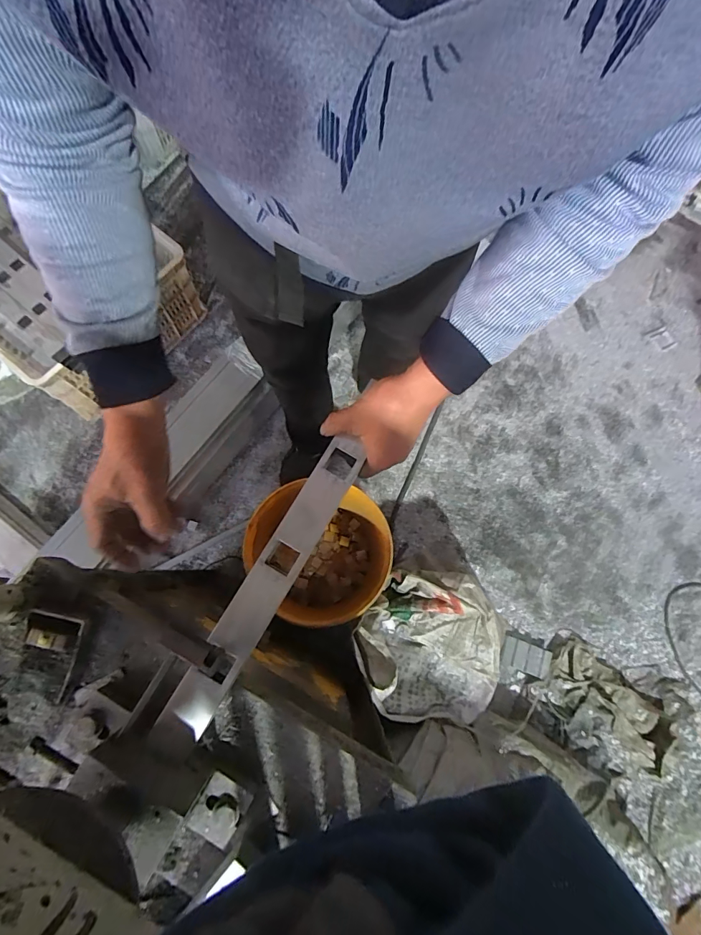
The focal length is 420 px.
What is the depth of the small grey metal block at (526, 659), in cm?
112.1
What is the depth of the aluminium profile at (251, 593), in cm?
40.1
